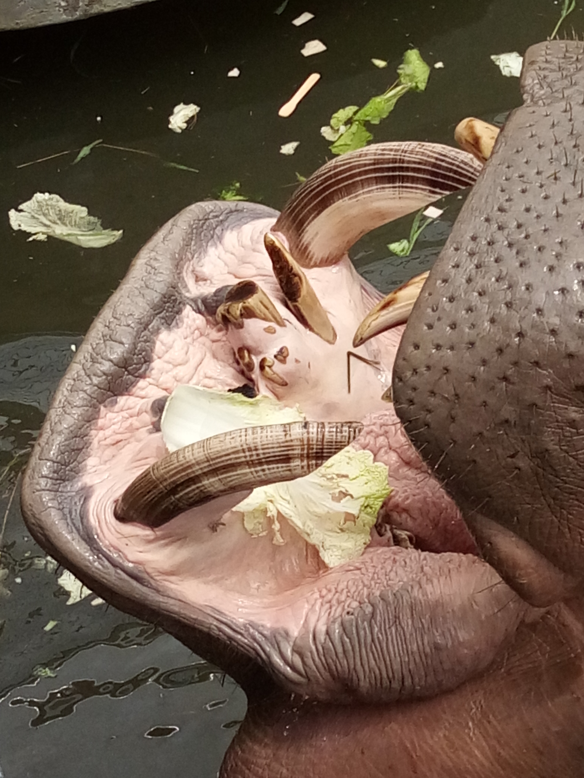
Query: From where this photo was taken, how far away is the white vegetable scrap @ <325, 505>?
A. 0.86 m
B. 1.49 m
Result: B
